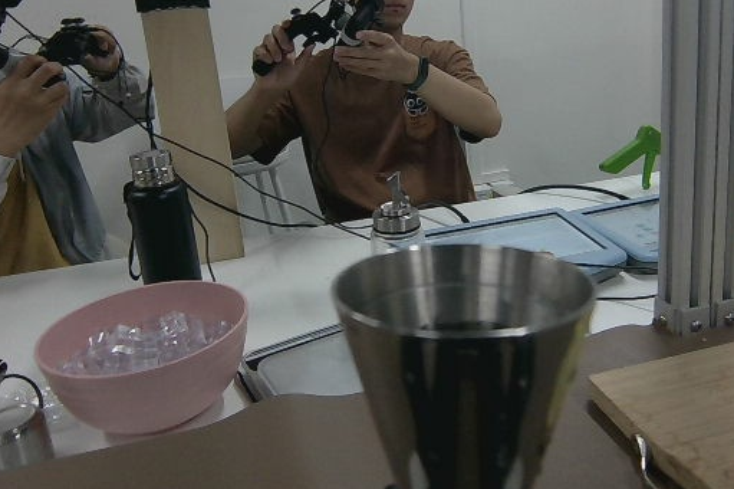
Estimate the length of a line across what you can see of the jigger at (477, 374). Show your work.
Actual size ≈ 4.5 cm
Edge pixels: (359, 374), (572, 374)
Apparent size = 572 - 359 = 213 px
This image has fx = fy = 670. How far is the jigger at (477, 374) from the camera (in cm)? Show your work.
Depth = focal length * actual size / apparent size = 670 * 4.5 / 213 = 14.2 cm
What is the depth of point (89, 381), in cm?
56.1
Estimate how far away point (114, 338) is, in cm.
67.2
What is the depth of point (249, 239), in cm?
115.4
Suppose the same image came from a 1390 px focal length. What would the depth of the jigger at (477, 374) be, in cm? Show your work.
Depth = focal length * actual size / apparent size = 1390 * 4.5 / 213 = 29.4 cm
